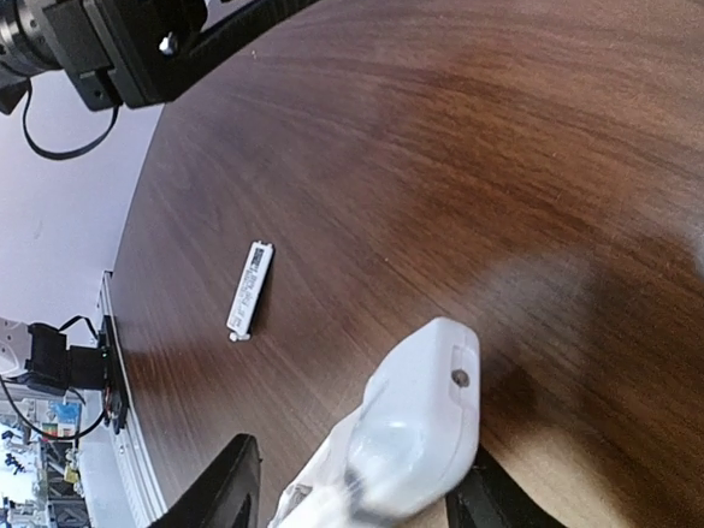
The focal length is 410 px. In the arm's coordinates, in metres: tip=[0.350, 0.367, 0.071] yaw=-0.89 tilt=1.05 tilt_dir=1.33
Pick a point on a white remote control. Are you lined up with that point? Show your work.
White remote control: at (418, 426)
Going straight down, the gripper lands at: (467, 428)
Offset right in the image ~ 0.027 m, ignoring height (the point only appears left of the landing spot because of the viewpoint)
Offset up in the image ~ 0.010 m
Image right, in the arm's axes = (cos(yaw), sin(yaw)) = (cos(-0.89), sin(-0.89)) = (0.629, -0.777)
Image up, in the arm's axes = (-sin(yaw), cos(yaw)) = (0.777, 0.629)
Move = offset right * image right + offset up * image up = 0.027 * (0.629, -0.777) + 0.010 * (0.777, 0.629) = (0.025, -0.015) m
New position = tip + move = (0.350, 0.367) + (0.025, -0.015) = (0.375, 0.352) m
Length of the move = sqrt(0.025**2 + (-0.015)**2) = 0.029 m
Lined up (within 0.02 m)? 0.029 >= 0.02, so no
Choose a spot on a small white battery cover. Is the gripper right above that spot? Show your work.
Small white battery cover: at (249, 291)
Going straight down, the gripper lands at: (467, 428)
Offset right in the image ~ -0.137 m
Offset up in the image ~ 0.071 m
Image right, in the arm's axes = (cos(yaw), sin(yaw)) = (cos(-0.89), sin(-0.89)) = (0.629, -0.777)
Image up, in the arm's axes = (-sin(yaw), cos(yaw)) = (0.777, 0.629)
Move = offset right * image right + offset up * image up = -0.137 * (0.629, -0.777) + 0.071 * (0.777, 0.629) = (-0.031, 0.151) m
New position = tip + move = (0.350, 0.367) + (-0.031, 0.151) = (0.319, 0.518) m
Length of the move = sqrt((-0.031)**2 + 0.151**2) = 0.154 m
Lined up (within 0.02 m)? 0.154 >= 0.02, so no
